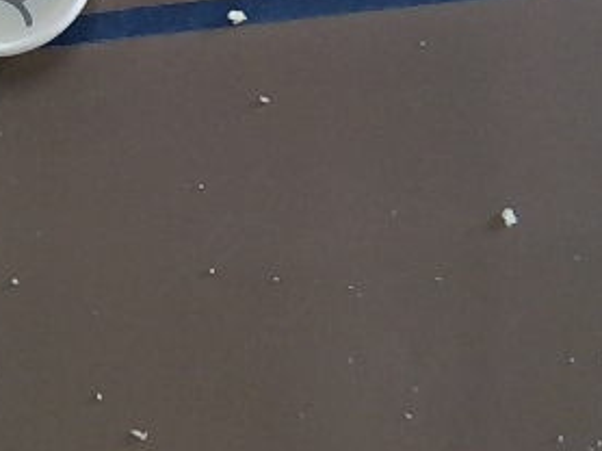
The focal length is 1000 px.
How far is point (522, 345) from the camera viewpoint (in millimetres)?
324

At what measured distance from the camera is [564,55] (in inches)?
12.67

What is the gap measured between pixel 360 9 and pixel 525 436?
0.469 ft

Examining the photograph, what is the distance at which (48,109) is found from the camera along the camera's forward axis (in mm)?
323

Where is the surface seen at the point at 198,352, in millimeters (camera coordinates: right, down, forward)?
(-33, 41, 325)

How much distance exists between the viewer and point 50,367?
0.326 metres

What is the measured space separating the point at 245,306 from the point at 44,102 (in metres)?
0.094

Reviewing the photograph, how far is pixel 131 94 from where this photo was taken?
1.060 ft

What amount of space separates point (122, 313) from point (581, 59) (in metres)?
0.166

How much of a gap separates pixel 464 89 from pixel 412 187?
3.5cm

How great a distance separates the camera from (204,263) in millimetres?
324

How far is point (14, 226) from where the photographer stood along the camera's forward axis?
1.064ft

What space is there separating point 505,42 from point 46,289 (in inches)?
6.59

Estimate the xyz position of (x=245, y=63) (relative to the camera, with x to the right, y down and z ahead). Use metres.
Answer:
(-0.018, -0.052, 0.323)

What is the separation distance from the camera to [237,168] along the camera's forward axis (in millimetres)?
323

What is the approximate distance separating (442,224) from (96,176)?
0.112 m

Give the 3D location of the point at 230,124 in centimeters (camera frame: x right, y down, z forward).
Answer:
(-2.3, -3.3, 32.3)

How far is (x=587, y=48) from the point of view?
322 mm
